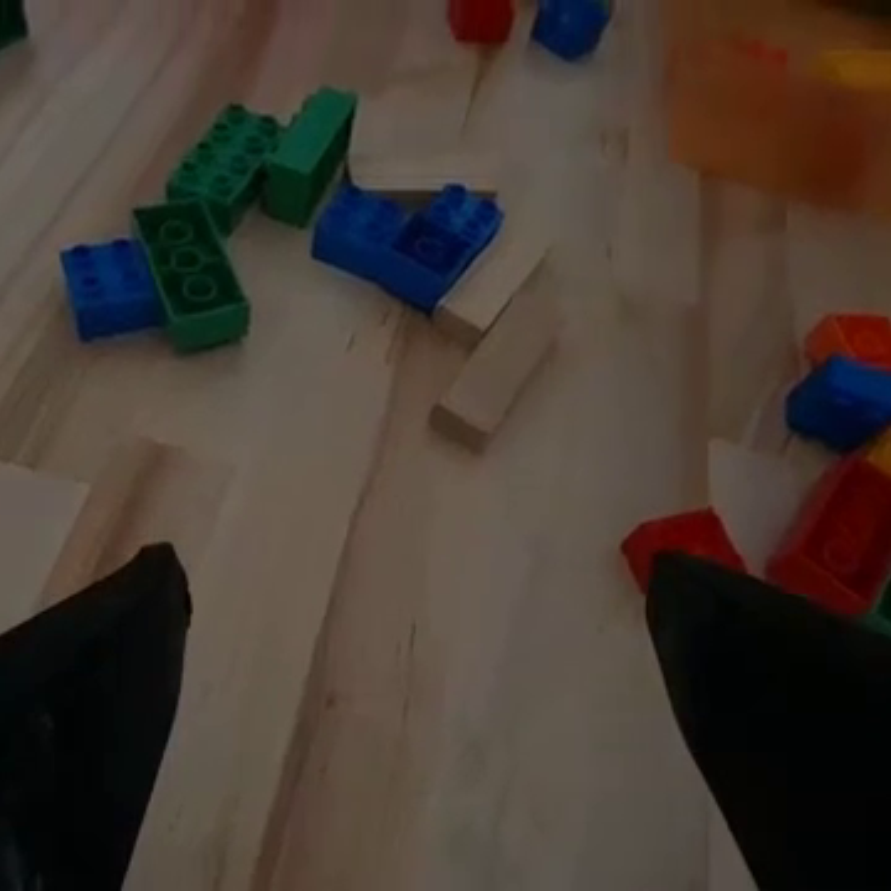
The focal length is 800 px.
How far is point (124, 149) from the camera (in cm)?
38.3
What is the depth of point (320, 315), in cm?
34.8
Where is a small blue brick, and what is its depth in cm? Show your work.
Position in the image: (850, 397)
Endpoints: (825, 443), (862, 364)
Apparent span = sqrt((862 - 825)^2 + (443 - 364)^2) = 87 px
Real span ≈ 3.6 cm
Distance from the camera = focal length * real span / apparent span = 800 * 3.6 / 87 = 33.1 cm
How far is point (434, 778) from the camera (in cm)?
25.4
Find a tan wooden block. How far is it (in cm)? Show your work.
Position in the image: (469, 412)
Endpoints: (475, 349), (527, 384)
Apparent span = sqrt((527 - 475)^2 + (384 - 349)^2) = 63 px
Real span ≈ 2.5 cm
Distance from the camera = focal length * real span / apparent span = 800 * 2.5 / 63 = 31.7 cm
